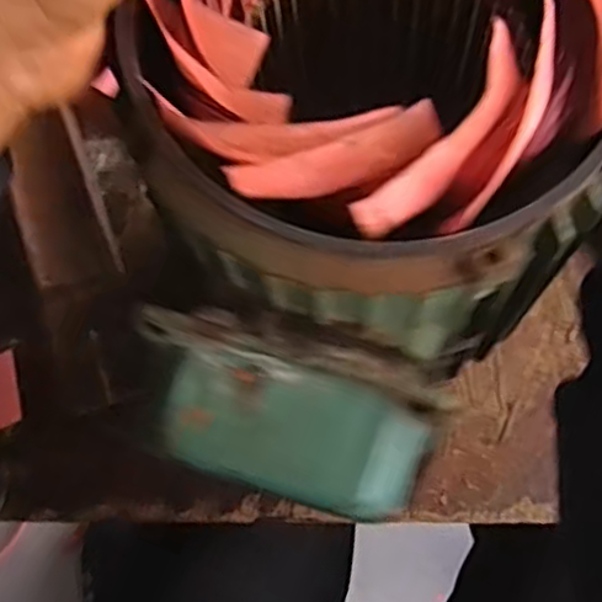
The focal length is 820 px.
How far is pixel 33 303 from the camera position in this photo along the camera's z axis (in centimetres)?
47.1

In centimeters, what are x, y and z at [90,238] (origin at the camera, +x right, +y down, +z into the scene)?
(-11.9, -3.6, 47.4)

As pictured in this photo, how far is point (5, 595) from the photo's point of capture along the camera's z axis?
1.018 metres

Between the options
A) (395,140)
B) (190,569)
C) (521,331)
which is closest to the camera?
(395,140)

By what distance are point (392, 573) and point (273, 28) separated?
0.830 meters

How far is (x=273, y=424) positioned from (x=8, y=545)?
85.5cm

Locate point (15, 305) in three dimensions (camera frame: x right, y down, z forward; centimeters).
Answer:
(-16.0, 0.2, 47.7)

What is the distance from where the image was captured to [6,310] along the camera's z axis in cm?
47.9

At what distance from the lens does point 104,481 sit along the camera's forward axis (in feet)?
1.507

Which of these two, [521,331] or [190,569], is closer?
[521,331]

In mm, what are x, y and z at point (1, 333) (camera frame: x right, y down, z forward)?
(-168, 18, 478)

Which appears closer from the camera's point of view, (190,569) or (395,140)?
(395,140)

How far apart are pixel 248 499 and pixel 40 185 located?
0.702 feet

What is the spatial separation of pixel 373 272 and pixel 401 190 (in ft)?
0.088

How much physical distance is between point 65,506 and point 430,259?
0.303 metres

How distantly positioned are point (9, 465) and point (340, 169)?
0.308 meters

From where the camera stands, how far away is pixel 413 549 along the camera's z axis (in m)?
1.007

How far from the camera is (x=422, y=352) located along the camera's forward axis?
11.36 inches

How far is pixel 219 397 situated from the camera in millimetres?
277

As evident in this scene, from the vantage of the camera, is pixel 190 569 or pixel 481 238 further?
pixel 190 569

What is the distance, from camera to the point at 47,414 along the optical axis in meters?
0.463

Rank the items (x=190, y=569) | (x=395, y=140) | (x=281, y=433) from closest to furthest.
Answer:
(x=395, y=140) → (x=281, y=433) → (x=190, y=569)

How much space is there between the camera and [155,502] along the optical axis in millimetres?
453
